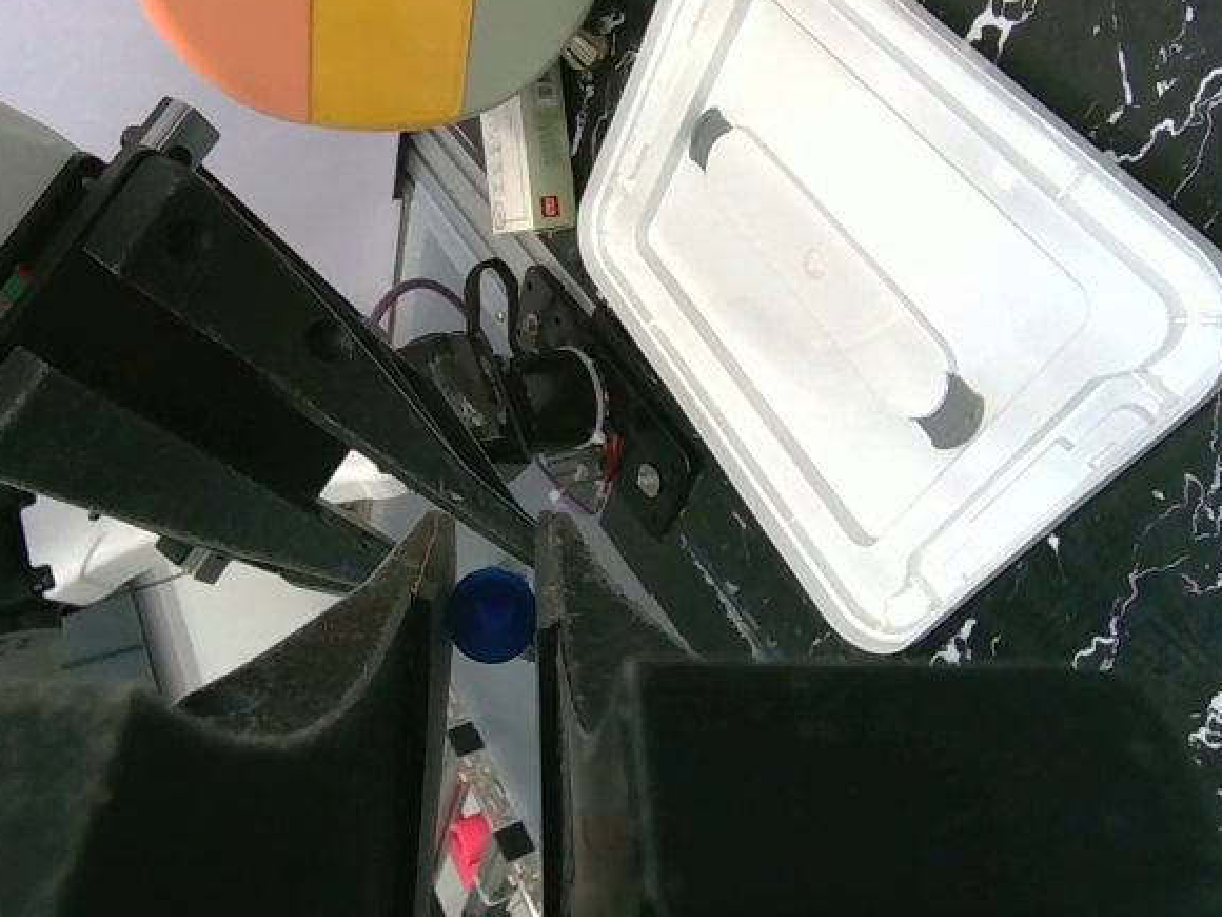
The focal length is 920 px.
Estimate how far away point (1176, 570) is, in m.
0.30
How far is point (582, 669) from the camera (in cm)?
8.0
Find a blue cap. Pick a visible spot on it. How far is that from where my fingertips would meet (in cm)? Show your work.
Where the fingertips would meet: pixel (494, 528), depth ≈ 14.9 cm
Blue cap: pixel (489, 616), depth ≈ 12.1 cm
Ahead = object depth - fingertip depth = 12.1 - 14.9 = -2.8 cm
Right of the fingertips ≈ 0.1 cm
Down from the fingertips ≈ 0.8 cm
Distance = sqrt(ahead^2 + right^2 + down^2) = sqrt((-2.8)^2 + 0.1^2 + 0.8^2) = 2.9 cm
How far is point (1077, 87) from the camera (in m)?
0.30
